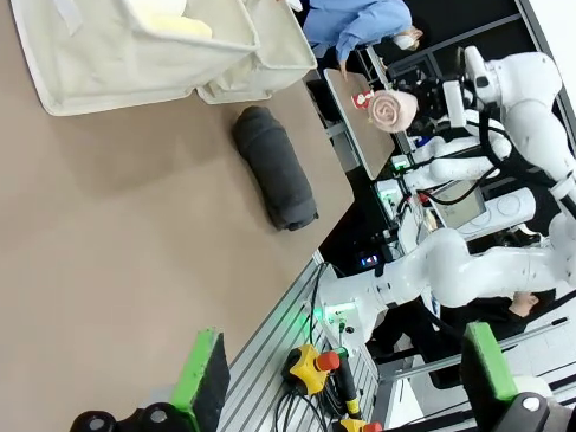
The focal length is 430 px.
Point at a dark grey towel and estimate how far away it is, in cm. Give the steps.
Position in the image: (261, 140)
Endpoints: (247, 109), (302, 226)
Apparent size = sqrt((302 - 247)**2 + (226 - 109)**2) = 129 px
Real size ~ 20.9 cm
Depth = focal length * real size / apparent size = 430 * 20.9 / 129 = 69.7 cm
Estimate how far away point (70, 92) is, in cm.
33.6
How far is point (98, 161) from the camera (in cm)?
38.8
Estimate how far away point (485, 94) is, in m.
0.70
